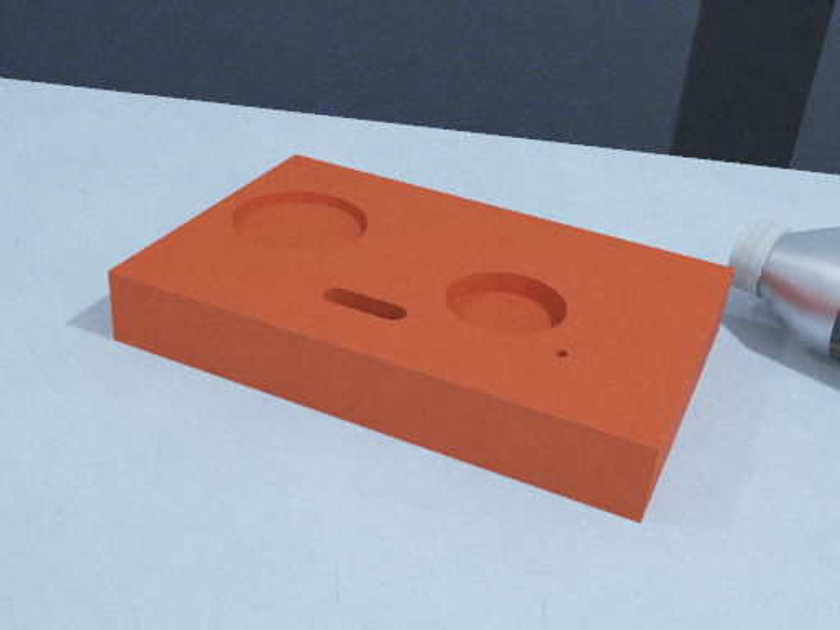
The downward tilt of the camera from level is 31 deg.
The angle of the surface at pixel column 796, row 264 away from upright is 29 deg.
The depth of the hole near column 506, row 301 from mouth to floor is 0.3 inches.
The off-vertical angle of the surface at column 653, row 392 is 90 deg.
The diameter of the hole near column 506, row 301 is 1.7 inches.
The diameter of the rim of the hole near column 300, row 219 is 2.1 inches.
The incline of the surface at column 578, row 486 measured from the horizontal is 90 deg.
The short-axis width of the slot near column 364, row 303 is 0.4 inches.
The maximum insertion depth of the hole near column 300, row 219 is 0.2 inches.
